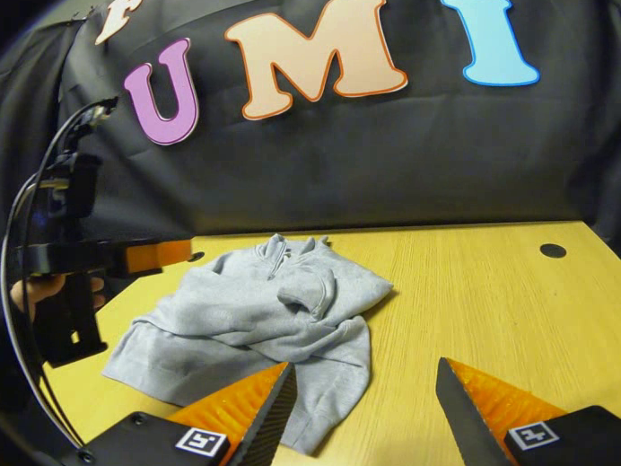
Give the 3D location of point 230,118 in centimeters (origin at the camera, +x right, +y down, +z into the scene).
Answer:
(-20.9, -31.8, 64.5)

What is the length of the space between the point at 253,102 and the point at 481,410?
0.713m

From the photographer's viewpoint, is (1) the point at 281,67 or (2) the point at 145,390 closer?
(2) the point at 145,390

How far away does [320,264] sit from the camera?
0.508 meters

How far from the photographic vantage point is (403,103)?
0.521 meters

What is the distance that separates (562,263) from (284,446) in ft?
1.693

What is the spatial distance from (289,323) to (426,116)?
0.508m

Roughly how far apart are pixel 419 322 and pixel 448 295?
0.074 metres

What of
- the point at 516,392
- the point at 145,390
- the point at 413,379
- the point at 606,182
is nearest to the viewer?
the point at 516,392

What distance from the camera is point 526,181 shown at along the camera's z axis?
1.598 feet

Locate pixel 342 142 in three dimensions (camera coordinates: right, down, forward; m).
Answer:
(0.063, -0.225, 0.603)

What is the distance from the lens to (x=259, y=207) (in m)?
0.750

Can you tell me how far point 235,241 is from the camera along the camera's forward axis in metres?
0.810

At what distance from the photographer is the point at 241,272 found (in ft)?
1.835

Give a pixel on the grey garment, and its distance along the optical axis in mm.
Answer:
[255, 329], 355 mm

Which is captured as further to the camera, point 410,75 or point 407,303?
point 410,75

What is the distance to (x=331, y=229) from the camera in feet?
2.369

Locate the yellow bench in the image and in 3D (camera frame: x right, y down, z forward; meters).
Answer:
(506,320), at (0.248, 0.129, 0.293)

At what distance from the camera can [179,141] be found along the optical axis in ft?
2.299
